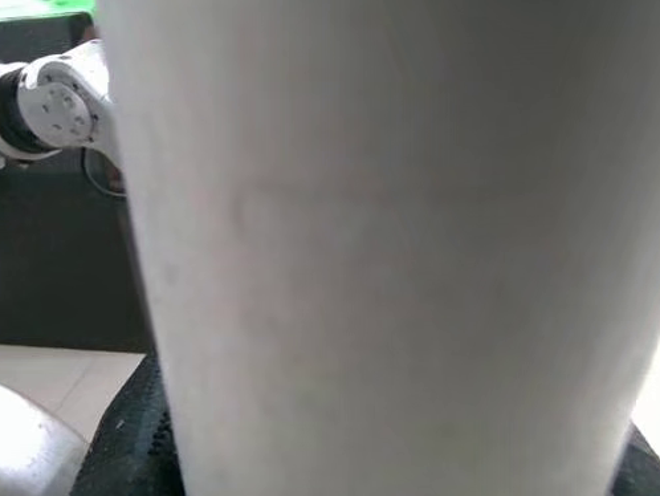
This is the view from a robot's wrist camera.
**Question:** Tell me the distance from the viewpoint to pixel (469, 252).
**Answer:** 1.8 inches

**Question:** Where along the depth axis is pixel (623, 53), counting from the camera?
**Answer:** 1.6 inches

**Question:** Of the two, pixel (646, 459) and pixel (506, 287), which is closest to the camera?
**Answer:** Pixel (506, 287)

